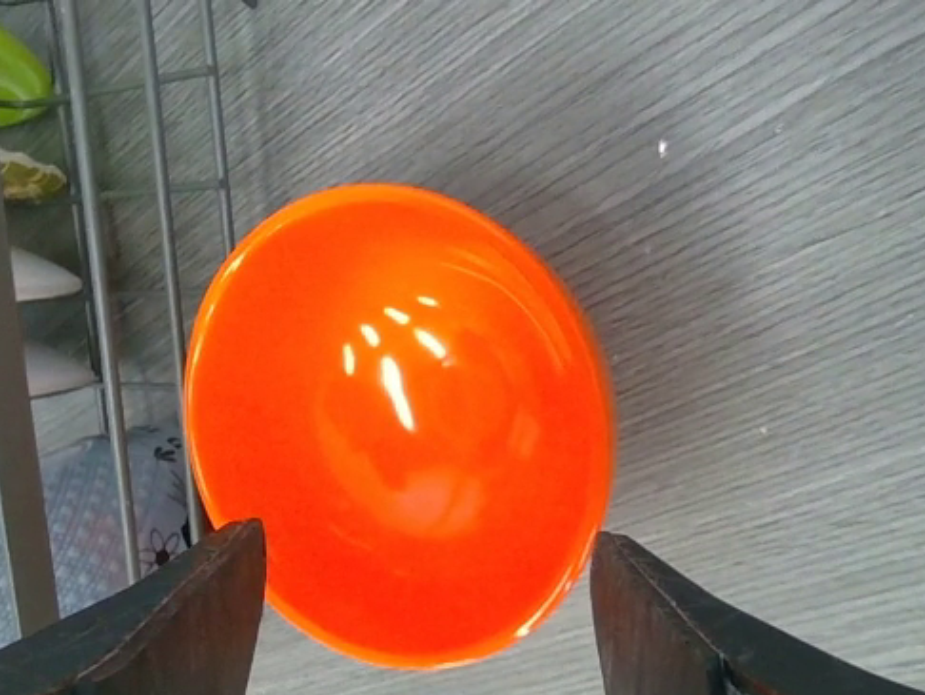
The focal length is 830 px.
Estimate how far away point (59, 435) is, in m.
0.324
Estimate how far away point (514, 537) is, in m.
0.196
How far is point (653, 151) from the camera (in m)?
0.202
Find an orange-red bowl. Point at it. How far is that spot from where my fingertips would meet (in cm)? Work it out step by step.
Where the fingertips would meet: pixel (421, 553), depth ≈ 14.9 cm
Orange-red bowl: pixel (402, 395), depth ≈ 21.3 cm
Ahead = object depth - fingertip depth = 21.3 - 14.9 = 6.4 cm
Right of the fingertips ≈ -0.6 cm
Down from the fingertips ≈ -3.4 cm
Total distance = sqrt(ahead^2 + right^2 + down^2) = sqrt(6.4^2 + (-0.6)^2 + (-3.4)^2) = 7.3 cm
